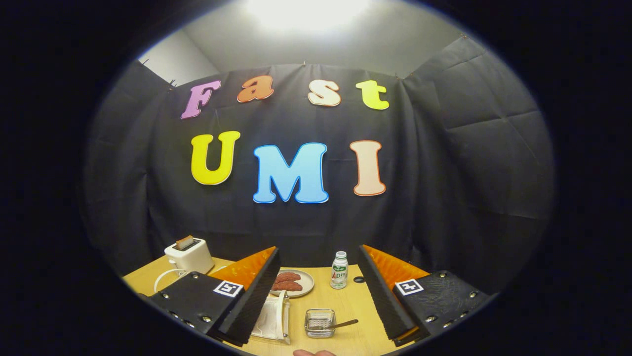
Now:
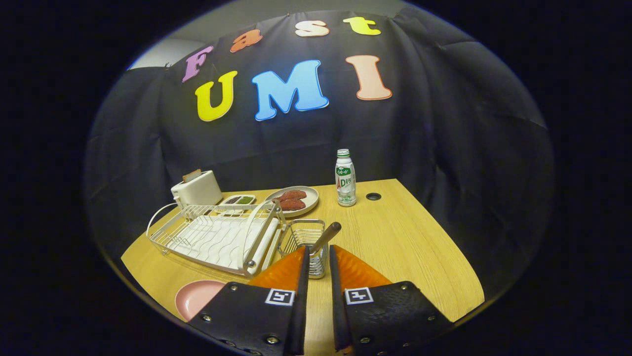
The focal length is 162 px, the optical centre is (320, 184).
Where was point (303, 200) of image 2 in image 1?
[298, 282]
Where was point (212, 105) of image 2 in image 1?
[208, 166]
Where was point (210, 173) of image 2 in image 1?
[203, 243]
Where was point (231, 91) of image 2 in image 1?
[230, 157]
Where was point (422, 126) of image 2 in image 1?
[407, 215]
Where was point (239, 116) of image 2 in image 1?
[235, 189]
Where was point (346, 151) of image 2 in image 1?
[344, 254]
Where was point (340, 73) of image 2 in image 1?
[342, 163]
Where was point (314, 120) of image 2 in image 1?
[311, 211]
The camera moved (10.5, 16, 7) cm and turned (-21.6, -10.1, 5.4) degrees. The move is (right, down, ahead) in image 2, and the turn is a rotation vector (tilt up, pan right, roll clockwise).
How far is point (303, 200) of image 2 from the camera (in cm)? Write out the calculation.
In image 1: (298, 282)
Lens distortion: too large to triangulate
Estimated depth ≈ 56.6 cm
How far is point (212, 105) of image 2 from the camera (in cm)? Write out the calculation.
In image 1: (208, 166)
Lens distortion: too large to triangulate
Estimated depth ≈ 58.1 cm
